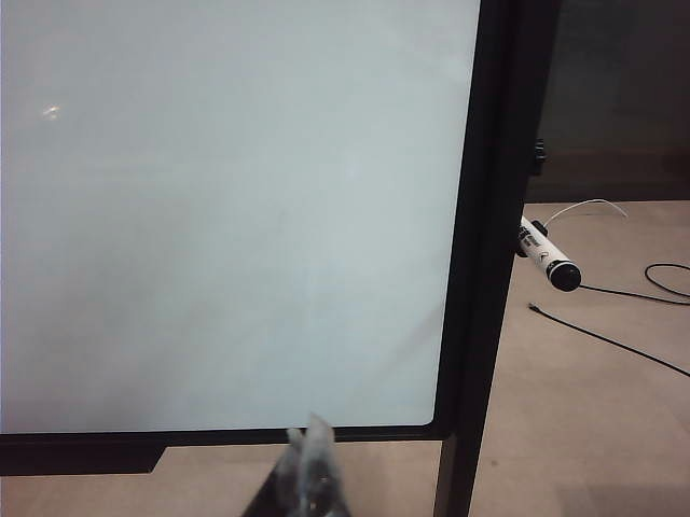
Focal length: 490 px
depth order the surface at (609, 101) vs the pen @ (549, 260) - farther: the surface at (609, 101)
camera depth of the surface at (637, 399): 1323 mm
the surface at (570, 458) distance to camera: 1145 mm
